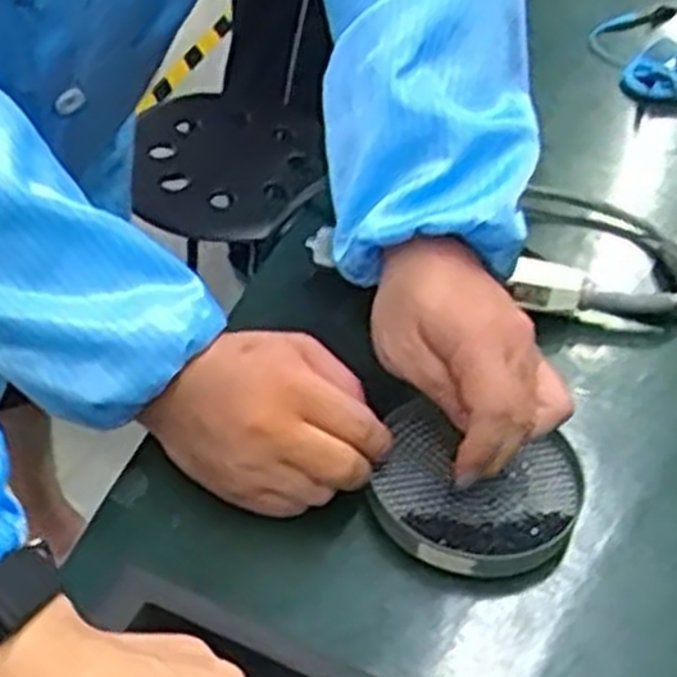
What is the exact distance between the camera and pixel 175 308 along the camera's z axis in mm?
520

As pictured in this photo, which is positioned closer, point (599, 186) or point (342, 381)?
point (342, 381)

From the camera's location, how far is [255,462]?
1.653ft

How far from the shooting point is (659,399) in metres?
0.63

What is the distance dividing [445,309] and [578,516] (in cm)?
13.3

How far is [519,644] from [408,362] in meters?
0.15

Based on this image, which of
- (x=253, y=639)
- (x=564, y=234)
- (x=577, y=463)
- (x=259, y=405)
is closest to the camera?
(x=253, y=639)

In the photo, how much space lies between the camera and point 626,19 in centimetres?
97.6

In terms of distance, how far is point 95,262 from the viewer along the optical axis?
1.638 feet

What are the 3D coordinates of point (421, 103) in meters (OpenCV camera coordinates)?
(0.042, -0.122, 0.543)

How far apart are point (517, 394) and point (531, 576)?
0.10 meters

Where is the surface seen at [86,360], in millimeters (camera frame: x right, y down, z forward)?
(-126, 11, 498)

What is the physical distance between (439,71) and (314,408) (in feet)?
0.64

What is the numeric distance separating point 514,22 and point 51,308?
29.8 centimetres

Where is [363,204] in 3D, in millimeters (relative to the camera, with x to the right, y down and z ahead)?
(13, -71, 548)

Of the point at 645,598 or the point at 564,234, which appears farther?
the point at 564,234

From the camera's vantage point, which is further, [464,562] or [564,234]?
[564,234]

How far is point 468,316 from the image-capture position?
0.51m

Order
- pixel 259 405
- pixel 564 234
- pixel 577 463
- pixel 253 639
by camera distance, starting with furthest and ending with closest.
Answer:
pixel 564 234, pixel 577 463, pixel 259 405, pixel 253 639

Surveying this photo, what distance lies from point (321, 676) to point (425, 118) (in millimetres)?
287

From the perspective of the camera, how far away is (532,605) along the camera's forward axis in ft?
1.66

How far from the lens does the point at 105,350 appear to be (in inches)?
19.52

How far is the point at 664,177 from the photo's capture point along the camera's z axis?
806mm
